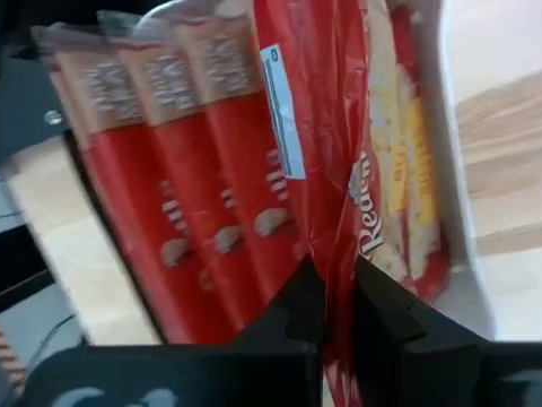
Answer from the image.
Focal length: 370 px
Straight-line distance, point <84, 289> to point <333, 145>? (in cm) approximately 29.5 cm
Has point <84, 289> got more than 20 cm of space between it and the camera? yes
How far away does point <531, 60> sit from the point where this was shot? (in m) approximately 0.193 m
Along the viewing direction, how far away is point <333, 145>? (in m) approximately 0.084 m
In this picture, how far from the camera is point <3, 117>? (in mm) approximately 257 mm
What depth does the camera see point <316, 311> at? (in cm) approximately 6.9 cm
